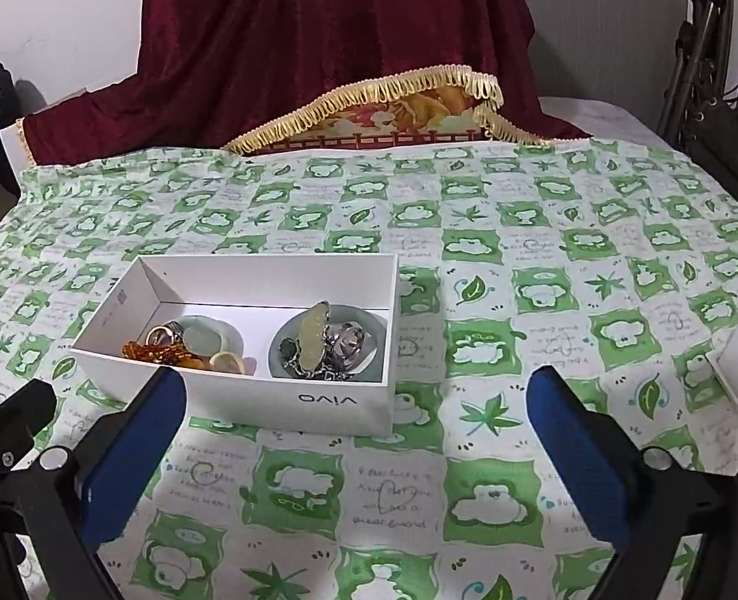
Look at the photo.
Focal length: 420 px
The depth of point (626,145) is 0.414 meters.
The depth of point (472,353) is 0.236 meters.
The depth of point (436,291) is 0.276 meters.
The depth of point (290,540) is 0.164 meters.
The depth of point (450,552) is 0.153 meters.
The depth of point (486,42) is 0.347 meters.
